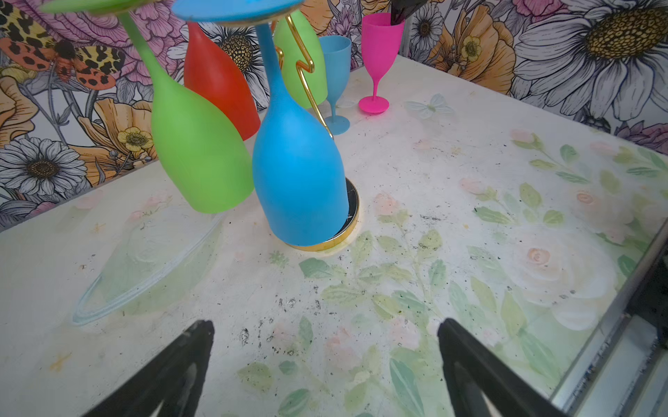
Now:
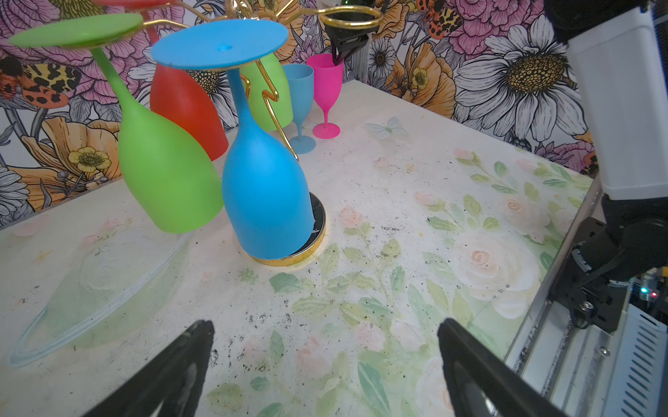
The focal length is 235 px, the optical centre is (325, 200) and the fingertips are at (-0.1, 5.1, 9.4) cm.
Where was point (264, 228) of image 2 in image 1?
[295, 213]
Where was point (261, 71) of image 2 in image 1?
[296, 39]
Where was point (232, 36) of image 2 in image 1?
out of view
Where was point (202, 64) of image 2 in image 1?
[225, 15]
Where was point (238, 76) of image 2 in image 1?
[271, 44]
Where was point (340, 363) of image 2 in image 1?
[370, 357]
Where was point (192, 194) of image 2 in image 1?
[222, 174]
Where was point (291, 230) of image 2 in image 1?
[324, 216]
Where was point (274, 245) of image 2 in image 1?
[305, 231]
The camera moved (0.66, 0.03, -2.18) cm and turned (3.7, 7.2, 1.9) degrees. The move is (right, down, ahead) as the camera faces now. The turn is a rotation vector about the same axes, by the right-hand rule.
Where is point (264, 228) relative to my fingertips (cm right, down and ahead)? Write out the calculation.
Match in image 1: (295, 213)
Lens distortion: small
Corrected for the turn = (295, 213) rotated by (-3.7, -7.2, -1.9) degrees = (265, 230)
Shift in y = 230 − 228 = 2 px, too small to triangulate
Estimated depth ≈ 20.2 cm
Right of the camera ≈ -5.3 cm
Down from the camera ≈ 2.2 cm
Offset = (right, down, depth) − fingertips = (-5.3, 2.2, 20.2) − (-0.1, 5.1, 9.4) = (-5.2, -2.9, 10.8) cm
Between the fingers? no
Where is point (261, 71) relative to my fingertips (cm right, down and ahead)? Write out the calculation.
Match in image 1: (296, 39)
Lens distortion: small
Corrected for the turn = (296, 39) rotated by (-3.7, -7.2, -1.9) degrees = (262, 58)
Shift in y = 58 − 71 = -13 px
Pixels from centre = 58 − 200 = -142 px
Depth = (focal length × move down − pixels from centre × move ahead) / shift = (235 × 0.03 − (-142) × (-2.18)) / (-13) = (7.05 − 309.56) / (-13) = -302.51 / (-13) = 23.3 cm
Right of the camera ≈ -6.3 cm
Down from the camera ≈ -12.0 cm
Offset = (right, down, depth) − fingertips = (-6.3, -12.0, 23.3) − (-0.1, 5.1, 9.4) = (-6.2, -17.1, 13.9) cm
Between the fingers? no
